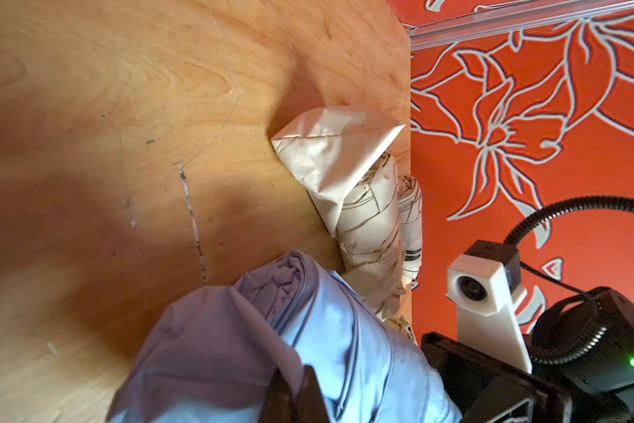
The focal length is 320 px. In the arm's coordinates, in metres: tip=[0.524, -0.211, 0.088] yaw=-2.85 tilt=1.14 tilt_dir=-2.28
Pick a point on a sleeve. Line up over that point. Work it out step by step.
Sleeve: at (200, 368)
Going straight down, the gripper lands at: (152, 341)
Gap right in the picture ≈ -0.015 m, after correcting for the viewing angle (in raw pixels, the point is right of the landing spot)
Gap up in the picture ≈ 0.005 m, after correcting for the viewing angle (in raw pixels, the point is below the landing spot)
Picture right, in the arm's axes = (cos(yaw), sin(yaw)) = (cos(-2.85), sin(-2.85)) = (-0.958, -0.287)
Picture up, in the arm's axes = (-sin(yaw), cos(yaw)) = (0.287, -0.958)
Move = gap right × picture right + gap up × picture up = -0.015 × (-0.958, -0.287) + 0.005 × (0.287, -0.958) = (0.016, 0.000) m
New position = tip + move = (0.524, -0.211) + (0.016, 0.000) = (0.540, -0.211) m
Length of the move = √(0.016² + 0.000²) = 0.016 m
Lined up to begin with (within 0.02 m)? 0.016 < 0.02, so yes
